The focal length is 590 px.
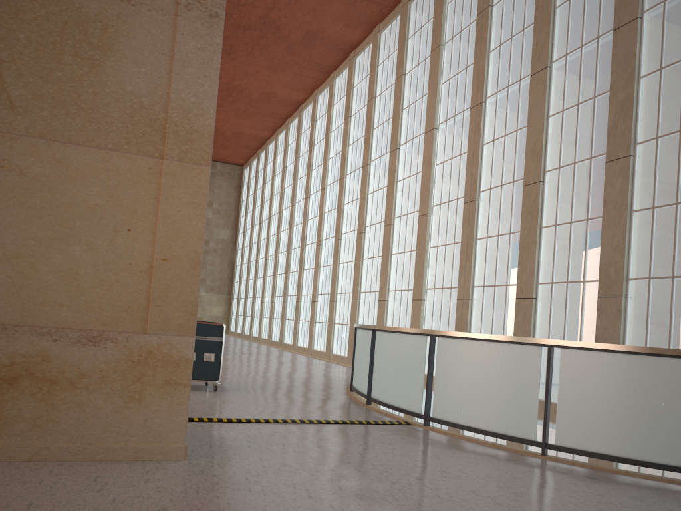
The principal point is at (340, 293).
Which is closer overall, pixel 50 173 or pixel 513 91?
pixel 50 173

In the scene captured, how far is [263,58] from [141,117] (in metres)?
31.3

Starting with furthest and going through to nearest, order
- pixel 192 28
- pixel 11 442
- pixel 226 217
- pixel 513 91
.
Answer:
pixel 226 217, pixel 513 91, pixel 192 28, pixel 11 442

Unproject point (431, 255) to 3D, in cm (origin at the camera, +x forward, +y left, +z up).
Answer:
(2352, -363, 153)

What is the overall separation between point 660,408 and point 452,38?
1941 cm

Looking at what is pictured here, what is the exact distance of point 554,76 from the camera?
17.6 metres

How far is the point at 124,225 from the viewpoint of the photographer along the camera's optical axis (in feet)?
22.3

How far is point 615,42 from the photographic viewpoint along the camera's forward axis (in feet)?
50.2

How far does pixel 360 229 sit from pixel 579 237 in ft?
50.4

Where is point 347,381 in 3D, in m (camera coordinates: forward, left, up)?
(17.96, -0.21, -2.67)

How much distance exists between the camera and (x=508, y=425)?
30.4ft

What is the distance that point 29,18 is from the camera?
21.3 ft

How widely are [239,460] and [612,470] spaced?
201 inches

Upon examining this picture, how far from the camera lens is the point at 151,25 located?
6.95 metres

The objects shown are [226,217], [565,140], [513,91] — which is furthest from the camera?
[226,217]

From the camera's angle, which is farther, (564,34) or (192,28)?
(564,34)

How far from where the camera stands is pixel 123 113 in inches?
268

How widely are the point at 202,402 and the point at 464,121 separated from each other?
15551 mm

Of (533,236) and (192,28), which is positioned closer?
(192,28)

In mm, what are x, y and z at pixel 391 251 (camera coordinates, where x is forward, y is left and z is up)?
(26815, -2318, 1925)

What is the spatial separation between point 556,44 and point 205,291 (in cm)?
4773

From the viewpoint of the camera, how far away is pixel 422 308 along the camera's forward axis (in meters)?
23.6

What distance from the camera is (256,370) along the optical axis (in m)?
19.3
